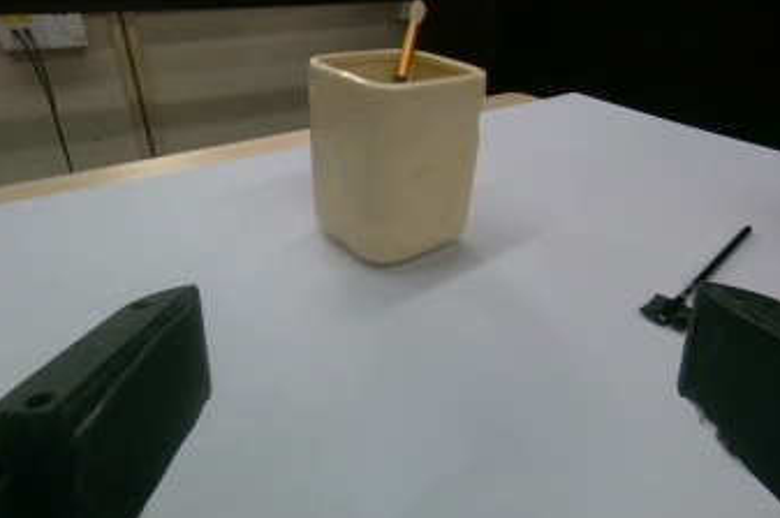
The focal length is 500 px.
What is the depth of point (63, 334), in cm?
24.3
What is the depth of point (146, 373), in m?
0.071
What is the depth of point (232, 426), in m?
0.202
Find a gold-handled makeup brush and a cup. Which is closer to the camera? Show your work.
Gold-handled makeup brush: at (408, 42), depth ≈ 31.2 cm
Cup: at (394, 130), depth ≈ 25.2 cm
Comparison: 25.2 < 31.2
Closer: cup
